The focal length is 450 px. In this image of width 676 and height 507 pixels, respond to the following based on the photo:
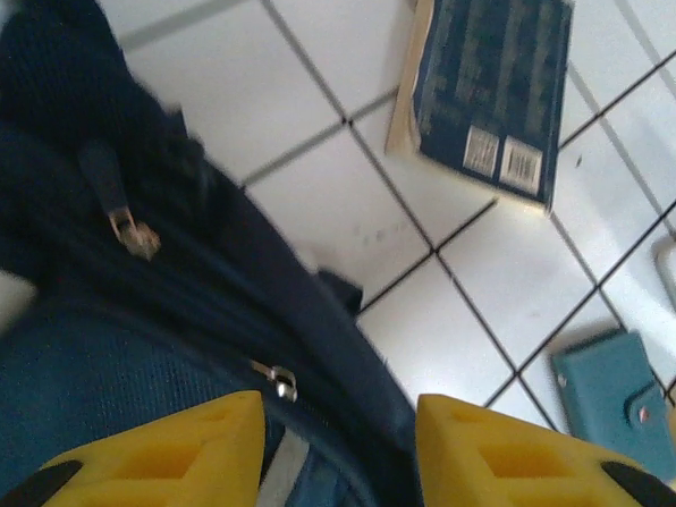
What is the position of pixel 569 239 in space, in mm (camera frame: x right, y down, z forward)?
(172, -10, 334)

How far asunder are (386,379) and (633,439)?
255 mm

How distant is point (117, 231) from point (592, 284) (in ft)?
1.056

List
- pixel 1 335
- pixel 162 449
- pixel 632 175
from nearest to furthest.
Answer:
pixel 162 449
pixel 1 335
pixel 632 175

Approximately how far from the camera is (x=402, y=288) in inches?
11.03

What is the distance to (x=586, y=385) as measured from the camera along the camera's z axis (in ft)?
0.984

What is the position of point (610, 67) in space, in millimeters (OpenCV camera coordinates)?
(230, -157, 377)

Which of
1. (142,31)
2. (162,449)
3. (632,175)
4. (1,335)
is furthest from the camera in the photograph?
(632,175)

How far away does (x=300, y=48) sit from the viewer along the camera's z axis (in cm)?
28.0

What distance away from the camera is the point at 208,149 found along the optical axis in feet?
0.826

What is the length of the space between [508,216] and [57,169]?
27.2 cm

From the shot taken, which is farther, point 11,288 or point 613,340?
point 613,340

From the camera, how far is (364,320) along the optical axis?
0.269m

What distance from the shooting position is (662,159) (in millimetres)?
383

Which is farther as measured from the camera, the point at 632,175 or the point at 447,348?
the point at 632,175

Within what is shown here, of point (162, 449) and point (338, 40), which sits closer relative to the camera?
point (162, 449)

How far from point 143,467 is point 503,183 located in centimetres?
29.0

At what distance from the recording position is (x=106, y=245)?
16.7cm

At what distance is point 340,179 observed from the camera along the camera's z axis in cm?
27.7

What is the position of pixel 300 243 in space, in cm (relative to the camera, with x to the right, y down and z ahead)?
(-2.2, -0.6, 26.2)

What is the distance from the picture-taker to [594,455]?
2.66 inches

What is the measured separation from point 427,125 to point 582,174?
148 millimetres

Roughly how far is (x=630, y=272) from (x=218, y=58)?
0.337 metres
